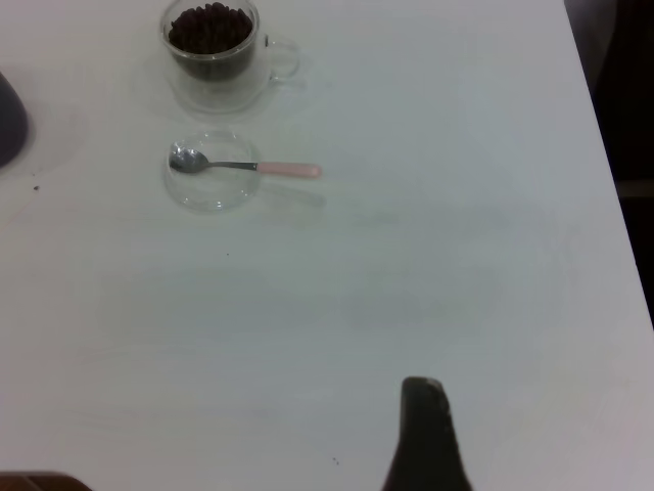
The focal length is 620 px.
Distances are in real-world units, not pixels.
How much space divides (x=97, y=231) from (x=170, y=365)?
139 mm

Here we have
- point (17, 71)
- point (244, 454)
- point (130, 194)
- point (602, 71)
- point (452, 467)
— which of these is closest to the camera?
point (452, 467)

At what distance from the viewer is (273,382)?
0.466 metres

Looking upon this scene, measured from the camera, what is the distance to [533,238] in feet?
1.714

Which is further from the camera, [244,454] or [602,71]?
[602,71]

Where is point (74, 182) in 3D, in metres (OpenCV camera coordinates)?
(-0.217, -0.060, 0.550)

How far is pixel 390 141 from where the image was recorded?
22.46 inches

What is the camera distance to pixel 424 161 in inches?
22.07

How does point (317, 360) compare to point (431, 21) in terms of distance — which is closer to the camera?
point (317, 360)

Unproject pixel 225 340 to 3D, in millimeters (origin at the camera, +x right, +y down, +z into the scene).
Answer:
(-74, 69, 481)

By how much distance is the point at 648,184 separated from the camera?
2.821ft

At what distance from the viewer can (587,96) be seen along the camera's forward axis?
1.952 ft

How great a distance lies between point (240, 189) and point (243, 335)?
0.446 ft

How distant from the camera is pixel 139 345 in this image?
1.573ft

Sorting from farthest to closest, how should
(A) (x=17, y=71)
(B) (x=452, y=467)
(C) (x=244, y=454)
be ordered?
(A) (x=17, y=71), (C) (x=244, y=454), (B) (x=452, y=467)

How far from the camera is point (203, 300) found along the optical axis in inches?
19.57

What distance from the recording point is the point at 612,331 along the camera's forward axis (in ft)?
1.586

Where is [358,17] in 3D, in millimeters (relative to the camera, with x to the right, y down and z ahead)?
(38, -240, 646)

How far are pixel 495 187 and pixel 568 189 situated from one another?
63 mm

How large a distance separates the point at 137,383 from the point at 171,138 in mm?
229

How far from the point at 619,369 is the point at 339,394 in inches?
8.28

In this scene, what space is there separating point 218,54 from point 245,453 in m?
0.325

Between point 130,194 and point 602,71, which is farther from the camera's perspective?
point 602,71
